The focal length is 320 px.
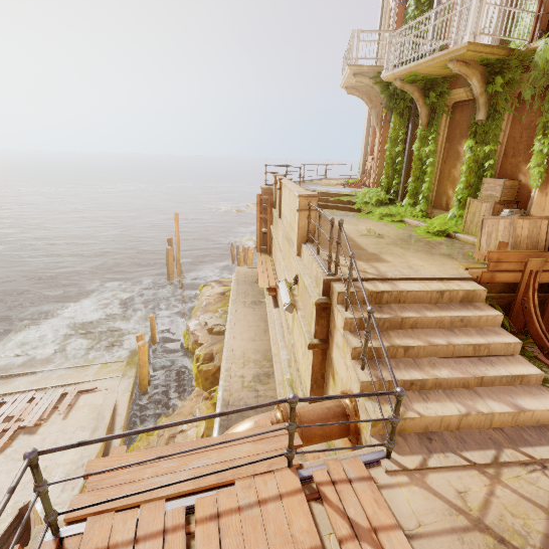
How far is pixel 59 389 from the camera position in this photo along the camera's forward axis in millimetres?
13266

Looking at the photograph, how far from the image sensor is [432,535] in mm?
2940

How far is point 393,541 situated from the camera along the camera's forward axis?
285 cm

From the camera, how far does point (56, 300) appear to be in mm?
23887

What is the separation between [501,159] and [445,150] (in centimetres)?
215

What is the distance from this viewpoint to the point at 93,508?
10.2ft

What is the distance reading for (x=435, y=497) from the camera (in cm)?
327

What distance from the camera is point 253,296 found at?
52.4 ft

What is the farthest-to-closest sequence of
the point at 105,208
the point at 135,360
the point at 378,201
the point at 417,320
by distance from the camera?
the point at 105,208 > the point at 135,360 > the point at 378,201 > the point at 417,320

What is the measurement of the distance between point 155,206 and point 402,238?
6362 centimetres

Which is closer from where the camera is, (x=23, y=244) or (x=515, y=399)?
(x=515, y=399)

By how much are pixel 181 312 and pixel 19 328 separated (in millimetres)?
8838

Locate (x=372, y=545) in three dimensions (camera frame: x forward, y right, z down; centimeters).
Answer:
(282, 87, 239)

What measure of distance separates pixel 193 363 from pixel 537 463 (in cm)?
1296

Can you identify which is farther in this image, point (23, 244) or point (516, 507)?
point (23, 244)

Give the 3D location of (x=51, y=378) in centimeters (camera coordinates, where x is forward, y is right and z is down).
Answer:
(1414, -956, 447)

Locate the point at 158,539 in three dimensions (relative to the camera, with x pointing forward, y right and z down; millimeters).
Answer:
(2865, -1017, 2330)

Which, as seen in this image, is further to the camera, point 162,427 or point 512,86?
point 512,86

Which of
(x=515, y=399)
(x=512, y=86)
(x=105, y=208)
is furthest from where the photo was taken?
(x=105, y=208)

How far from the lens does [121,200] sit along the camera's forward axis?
234 ft

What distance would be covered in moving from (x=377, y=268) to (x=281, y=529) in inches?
181

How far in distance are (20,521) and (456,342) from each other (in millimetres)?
9162

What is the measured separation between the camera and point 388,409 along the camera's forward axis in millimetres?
4026
